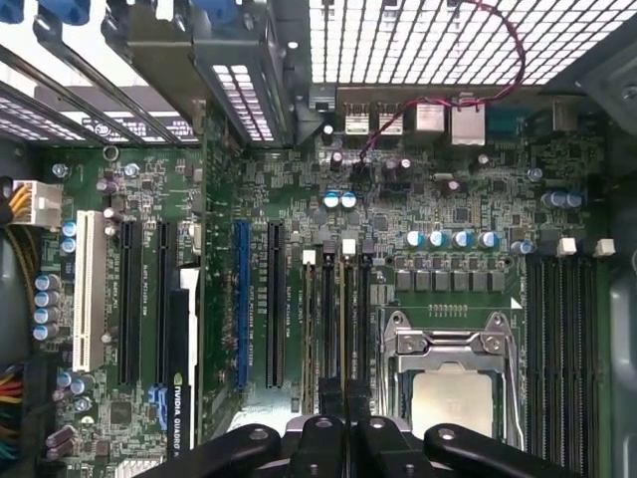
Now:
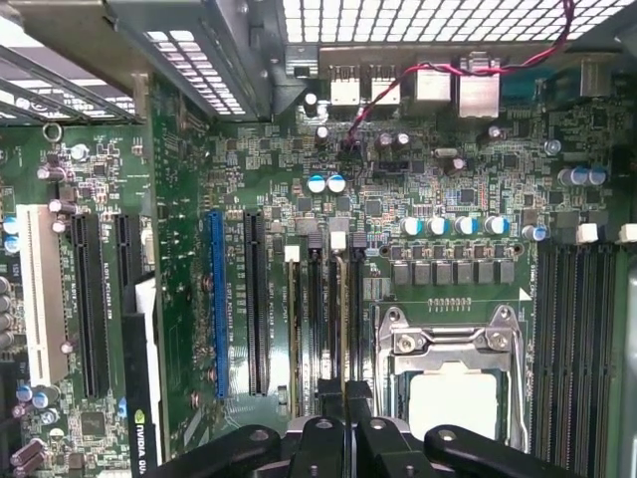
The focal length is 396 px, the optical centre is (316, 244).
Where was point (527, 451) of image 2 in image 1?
[524, 451]
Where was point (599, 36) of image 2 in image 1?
[562, 81]
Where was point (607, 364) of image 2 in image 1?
[594, 370]
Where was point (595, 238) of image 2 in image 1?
[574, 250]
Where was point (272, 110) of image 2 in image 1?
[294, 139]
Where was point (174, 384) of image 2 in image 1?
[208, 354]
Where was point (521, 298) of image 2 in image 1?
[512, 306]
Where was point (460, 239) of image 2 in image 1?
[456, 252]
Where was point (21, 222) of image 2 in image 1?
[79, 225]
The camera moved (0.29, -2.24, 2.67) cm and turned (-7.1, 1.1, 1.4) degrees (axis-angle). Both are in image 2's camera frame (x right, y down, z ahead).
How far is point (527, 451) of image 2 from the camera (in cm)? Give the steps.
Match in image 1: (524, 451)
Lens distortion: small
Corrected for the turn = (524, 451) rotated by (7.1, -1.1, -1.4) degrees = (508, 386)
Parallax in y = 386 - 451 = -65 px
Pixels from centre = 386 - 244 = 142 px
Depth = (focal length * move down - pixels from centre * move ahead) / parallax = (396 * (-2.24) - 142 * 2.67) / (-65) = (-887.04 - 379.14) / (-65) = -1266.18 / (-65) = 19.5 cm
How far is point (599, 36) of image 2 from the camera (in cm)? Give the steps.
Match in image 1: (562, 81)
Lens distortion: small
Corrected for the turn = (562, 81) rotated by (7.1, -1.1, -1.4) degrees = (562, 16)
Parallax in x = 562 - 599 = -37 px
Pixels from centre = 562 - 316 = 246 px
Depth = (focal length * move right - pixels from centre * move ahead) / parallax = (396 * 0.29 - 246 * 2.67) / (-37) = (114.84 - 656.82) / (-37) = -541.98 / (-37) = 14.6 cm
